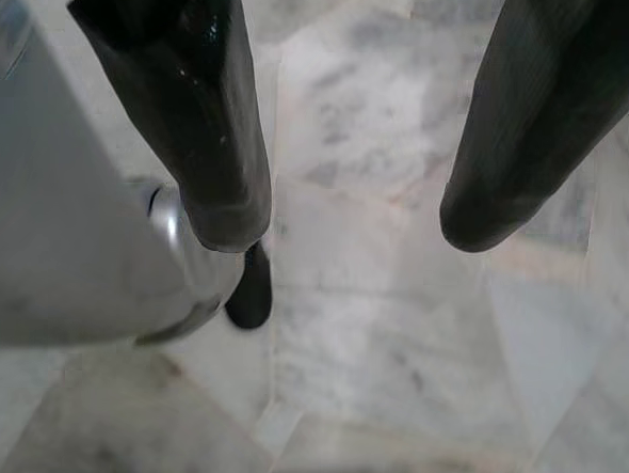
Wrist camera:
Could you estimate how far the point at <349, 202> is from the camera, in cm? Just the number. 62.1
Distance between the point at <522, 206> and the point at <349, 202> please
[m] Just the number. 0.545
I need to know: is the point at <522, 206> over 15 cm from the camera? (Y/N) N
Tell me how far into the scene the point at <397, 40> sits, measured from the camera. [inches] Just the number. 25.9
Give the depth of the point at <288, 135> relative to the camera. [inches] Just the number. 24.6
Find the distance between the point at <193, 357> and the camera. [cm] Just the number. 57.8
